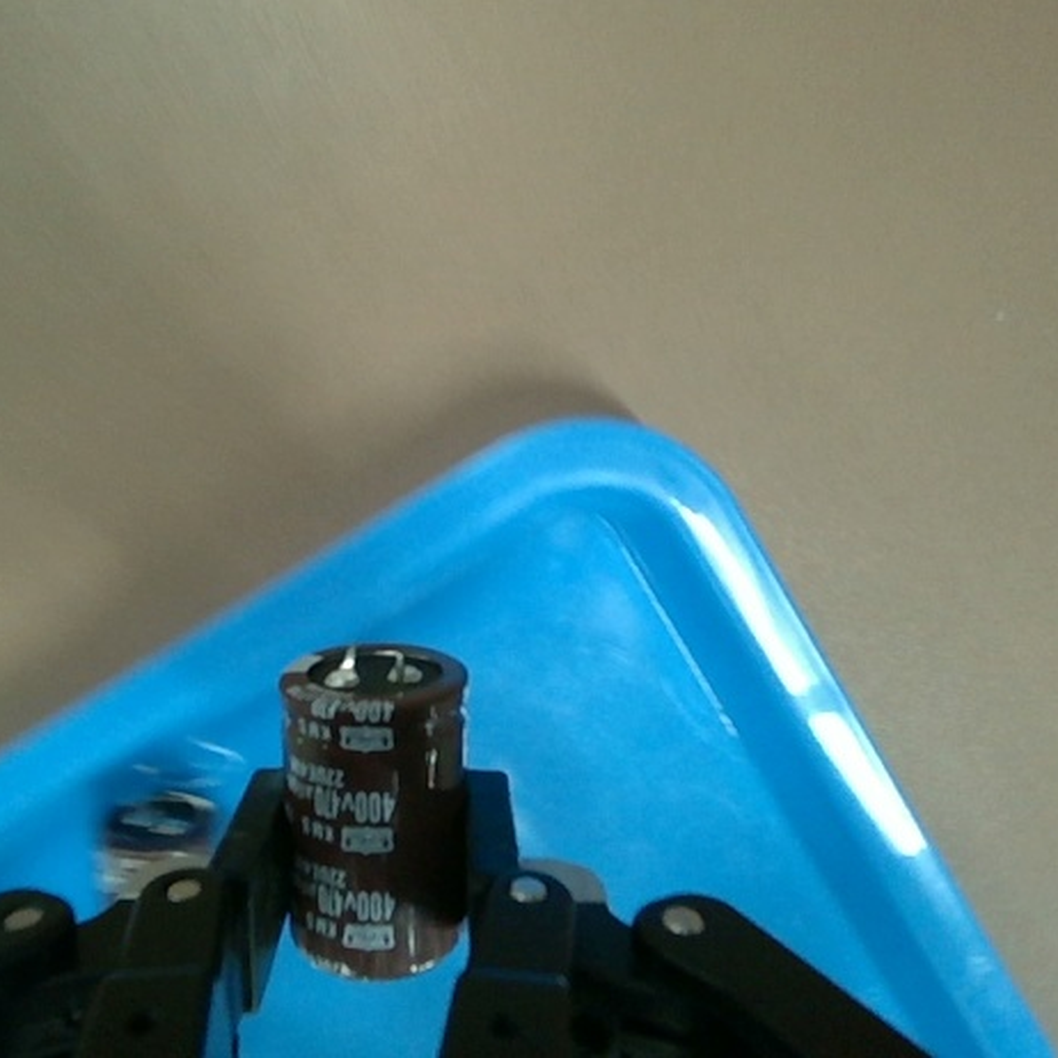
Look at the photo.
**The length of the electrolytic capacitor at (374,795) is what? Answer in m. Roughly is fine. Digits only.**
0.05

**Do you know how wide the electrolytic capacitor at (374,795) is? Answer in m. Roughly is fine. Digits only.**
0.03

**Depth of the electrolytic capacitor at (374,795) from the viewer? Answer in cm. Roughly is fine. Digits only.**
13

